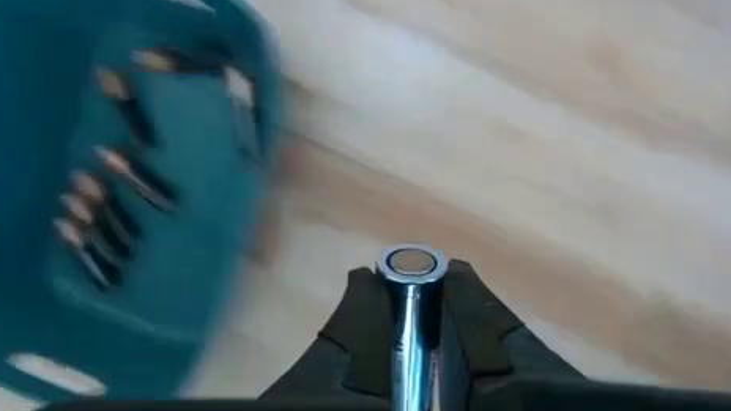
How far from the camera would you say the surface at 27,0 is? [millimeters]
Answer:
227 millimeters
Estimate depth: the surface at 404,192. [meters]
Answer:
0.286 meters
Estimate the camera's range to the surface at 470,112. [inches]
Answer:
11.0 inches
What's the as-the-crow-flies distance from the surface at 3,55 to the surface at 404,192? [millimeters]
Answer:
208 millimeters
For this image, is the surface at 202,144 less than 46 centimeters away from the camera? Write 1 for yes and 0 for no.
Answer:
1
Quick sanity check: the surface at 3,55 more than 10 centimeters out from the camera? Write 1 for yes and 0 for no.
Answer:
1
